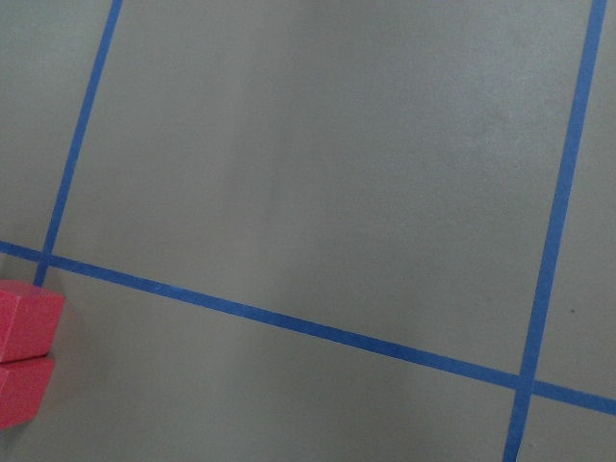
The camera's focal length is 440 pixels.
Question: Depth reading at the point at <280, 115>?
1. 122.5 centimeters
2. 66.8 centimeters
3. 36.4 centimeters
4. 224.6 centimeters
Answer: 3

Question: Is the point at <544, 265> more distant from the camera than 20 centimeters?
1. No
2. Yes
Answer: 2

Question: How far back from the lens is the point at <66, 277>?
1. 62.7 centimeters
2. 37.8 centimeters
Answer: 2

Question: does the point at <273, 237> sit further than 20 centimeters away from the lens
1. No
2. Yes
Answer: 2

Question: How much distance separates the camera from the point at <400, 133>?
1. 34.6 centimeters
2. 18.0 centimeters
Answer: 1

